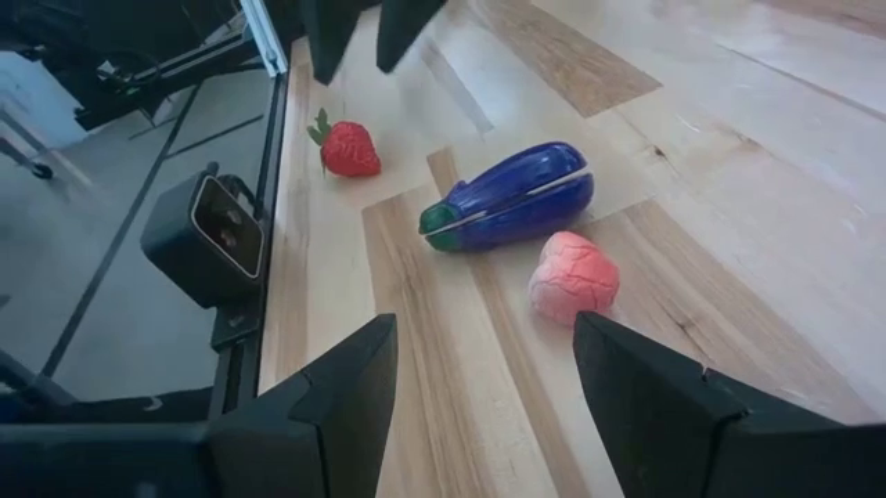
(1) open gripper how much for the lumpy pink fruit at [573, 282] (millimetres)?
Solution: 26 mm
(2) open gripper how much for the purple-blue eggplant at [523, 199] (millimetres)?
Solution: 31 mm
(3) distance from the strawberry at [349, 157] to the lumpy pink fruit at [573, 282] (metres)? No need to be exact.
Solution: 0.16 m
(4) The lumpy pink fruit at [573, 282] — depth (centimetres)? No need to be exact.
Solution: 14 cm
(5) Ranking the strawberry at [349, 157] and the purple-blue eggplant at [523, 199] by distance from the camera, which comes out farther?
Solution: the strawberry
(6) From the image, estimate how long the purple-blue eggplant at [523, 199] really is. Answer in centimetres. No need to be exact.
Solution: 7 cm
